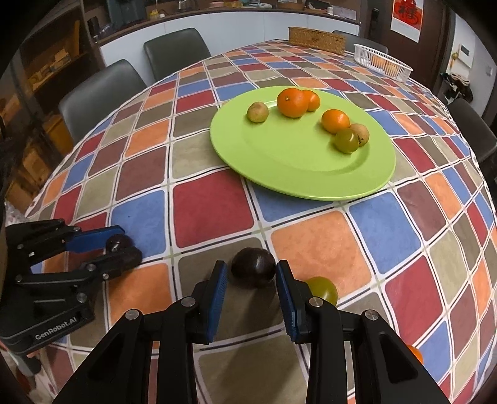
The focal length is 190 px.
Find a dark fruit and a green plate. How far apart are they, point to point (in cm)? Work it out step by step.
Dark fruit: at (252, 265), depth: about 11.0 cm
Green plate: at (289, 156), depth: about 18.8 cm
Difference in the image plane: about 9.7 cm
Depth difference = 18.8 - 11.0 = 7.8 cm
Distance = sqrt(difference in the image plane^2 + depth difference^2) = sqrt(9.7^2 + 7.8^2) = 12.4 cm
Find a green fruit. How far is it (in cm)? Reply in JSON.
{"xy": [321, 288], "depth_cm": 10.5}
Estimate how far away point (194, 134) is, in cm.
22.5
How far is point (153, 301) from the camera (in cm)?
12.5
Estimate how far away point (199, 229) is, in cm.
15.6
